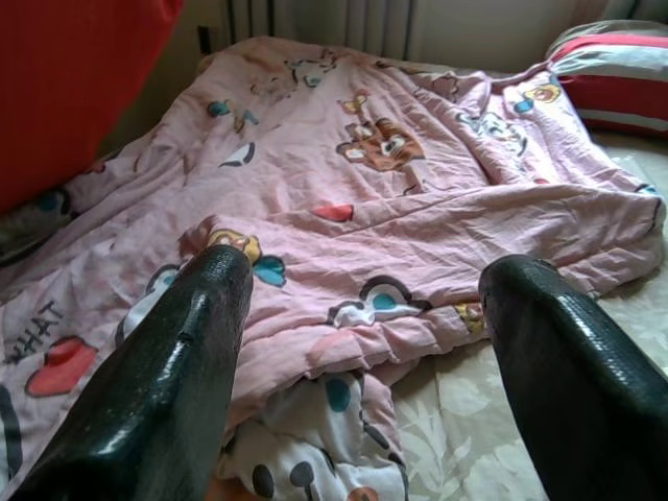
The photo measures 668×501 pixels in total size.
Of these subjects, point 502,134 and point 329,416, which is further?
point 502,134

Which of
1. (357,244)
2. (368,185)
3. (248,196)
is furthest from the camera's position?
(368,185)

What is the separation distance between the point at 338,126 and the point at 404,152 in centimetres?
16.1

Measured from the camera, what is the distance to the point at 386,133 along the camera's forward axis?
33.56 inches

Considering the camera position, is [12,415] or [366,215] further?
[366,215]

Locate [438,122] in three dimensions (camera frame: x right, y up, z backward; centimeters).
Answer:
(22.4, 27.4, -89.7)

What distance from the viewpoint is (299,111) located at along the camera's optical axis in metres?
0.880

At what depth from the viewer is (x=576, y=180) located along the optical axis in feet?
2.418

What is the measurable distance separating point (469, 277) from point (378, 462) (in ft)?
0.822

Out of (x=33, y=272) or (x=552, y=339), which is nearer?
(x=552, y=339)

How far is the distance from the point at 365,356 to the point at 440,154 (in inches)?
20.93

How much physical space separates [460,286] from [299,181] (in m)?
0.315

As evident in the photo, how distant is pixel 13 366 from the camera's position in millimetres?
383

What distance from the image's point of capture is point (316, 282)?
0.446 m

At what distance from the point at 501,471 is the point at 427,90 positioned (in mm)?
904

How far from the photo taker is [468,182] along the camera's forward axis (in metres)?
0.726

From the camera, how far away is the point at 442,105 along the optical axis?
0.944 meters

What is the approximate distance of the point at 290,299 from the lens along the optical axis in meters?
0.399

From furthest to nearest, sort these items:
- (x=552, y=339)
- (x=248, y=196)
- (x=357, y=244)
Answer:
(x=248, y=196) → (x=357, y=244) → (x=552, y=339)

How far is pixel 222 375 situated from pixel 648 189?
2.630 feet

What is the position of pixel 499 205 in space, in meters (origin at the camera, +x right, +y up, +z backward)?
(0.230, 0.063, -0.583)

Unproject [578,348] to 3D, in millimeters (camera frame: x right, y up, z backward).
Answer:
(38, -15, -64)

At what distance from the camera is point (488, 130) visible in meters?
0.875
